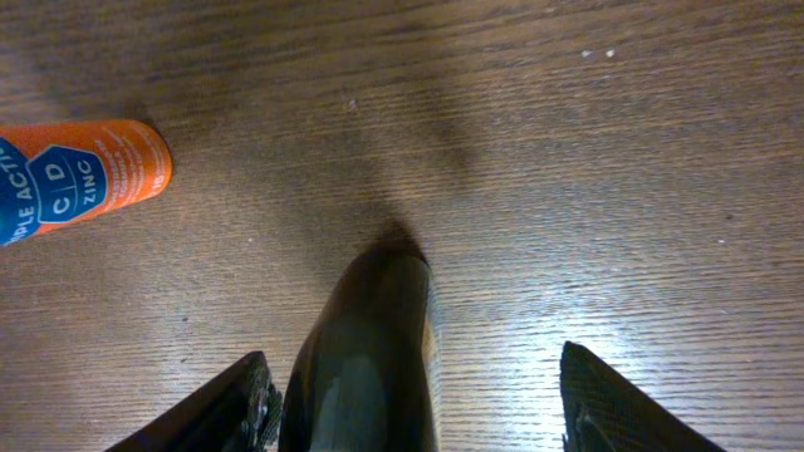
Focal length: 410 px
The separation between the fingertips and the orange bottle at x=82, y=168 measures 9.9 cm.
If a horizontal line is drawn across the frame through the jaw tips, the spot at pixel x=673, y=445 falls below it.
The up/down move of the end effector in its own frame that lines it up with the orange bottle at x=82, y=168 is 4.0 cm up.
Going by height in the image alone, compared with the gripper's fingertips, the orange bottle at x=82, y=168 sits higher.
